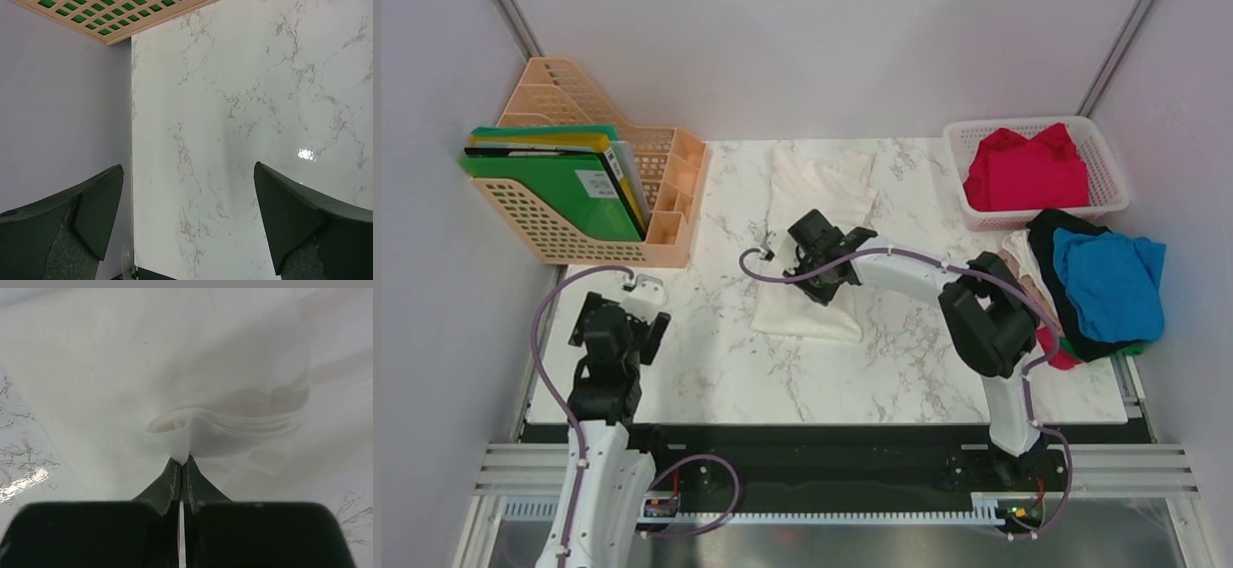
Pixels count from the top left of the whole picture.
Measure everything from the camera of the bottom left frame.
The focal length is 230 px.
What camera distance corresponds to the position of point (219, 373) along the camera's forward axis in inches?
5.70

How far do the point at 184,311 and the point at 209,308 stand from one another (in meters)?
0.015

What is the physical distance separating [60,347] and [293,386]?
14.9 cm

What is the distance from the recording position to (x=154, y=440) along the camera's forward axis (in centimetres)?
16.1

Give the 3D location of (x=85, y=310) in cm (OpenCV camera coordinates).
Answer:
(-5.7, -6.8, 12.9)

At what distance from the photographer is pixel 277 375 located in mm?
145

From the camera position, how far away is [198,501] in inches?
2.99

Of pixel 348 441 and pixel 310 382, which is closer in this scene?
pixel 310 382

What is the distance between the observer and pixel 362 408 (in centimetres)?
16.5

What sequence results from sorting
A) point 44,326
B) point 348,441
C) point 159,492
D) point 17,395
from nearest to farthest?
point 159,492 < point 44,326 < point 17,395 < point 348,441

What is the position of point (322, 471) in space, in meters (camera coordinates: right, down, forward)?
(0.114, 0.036, 0.188)

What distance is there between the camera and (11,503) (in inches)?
7.21

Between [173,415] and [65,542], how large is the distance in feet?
0.410

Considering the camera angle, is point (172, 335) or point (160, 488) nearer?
point (160, 488)

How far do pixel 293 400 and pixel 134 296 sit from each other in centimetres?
11.9

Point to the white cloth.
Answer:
(192, 436)

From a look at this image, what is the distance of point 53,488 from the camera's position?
7.12 inches

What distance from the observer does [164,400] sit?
0.496 ft
